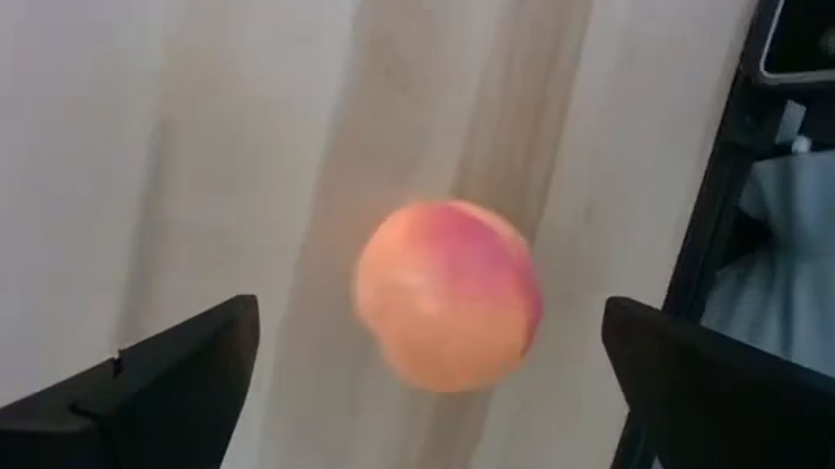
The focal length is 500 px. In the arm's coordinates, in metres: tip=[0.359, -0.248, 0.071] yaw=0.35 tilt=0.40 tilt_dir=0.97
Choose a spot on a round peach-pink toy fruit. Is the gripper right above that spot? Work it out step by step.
Round peach-pink toy fruit: pixel (448, 295)
Spot straight below the gripper: (344, 258)
Error right in the image: about 0.020 m
Error up in the image: about -0.005 m
Image right, in the arm's axes = (cos(yaw), sin(yaw)) = (cos(0.35), sin(0.35)) = (0.939, 0.343)
Image up, in the arm's axes = (-sin(yaw), cos(yaw)) = (-0.343, 0.939)
Move = error right * image right + error up * image up = 0.020 * (0.939, 0.343) + (-0.005) * (-0.343, 0.939) = (0.020, 0.002) m
Goal = tip + move = (0.359, -0.248) + (0.020, 0.002) = (0.379, -0.246) m
Length of the move = sqrt(0.020^2 + 0.002^2) = 0.02010 m
Lined up (within 0.02 m)? 0.02010 >= 0.02, so no
